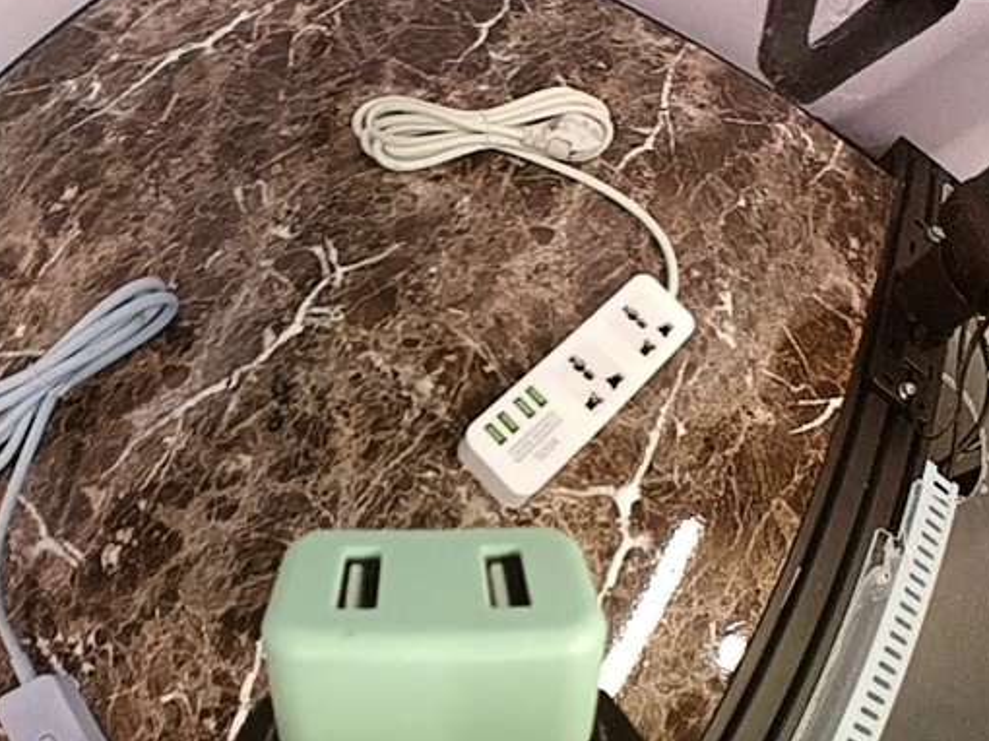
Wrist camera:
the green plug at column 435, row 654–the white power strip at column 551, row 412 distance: 0.289 meters
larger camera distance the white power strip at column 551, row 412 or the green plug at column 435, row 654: the white power strip
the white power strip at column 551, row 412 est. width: 0.049 meters
